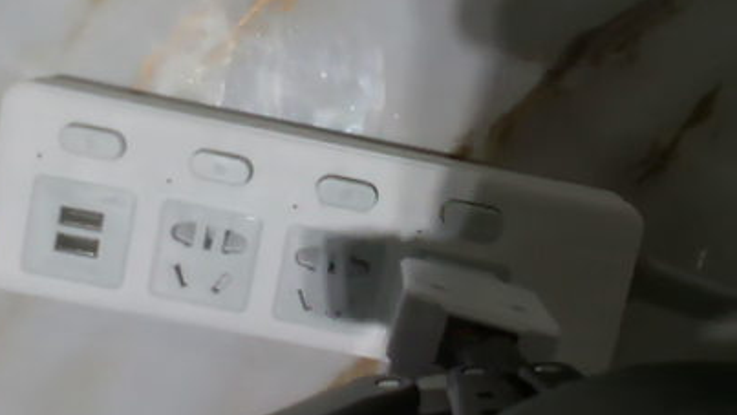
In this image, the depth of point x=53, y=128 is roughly 0.263 meters.
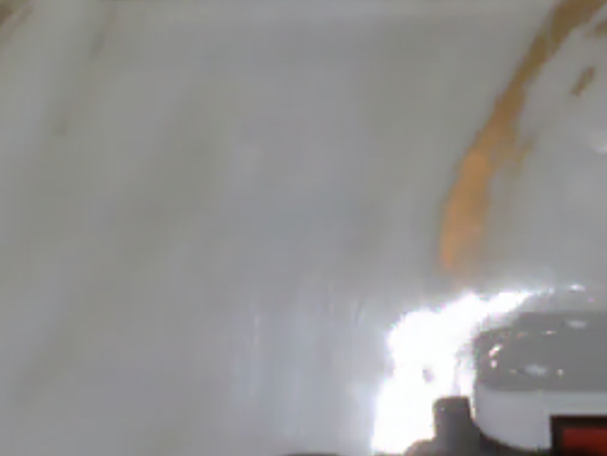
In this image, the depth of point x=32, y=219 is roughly 0.298 meters.
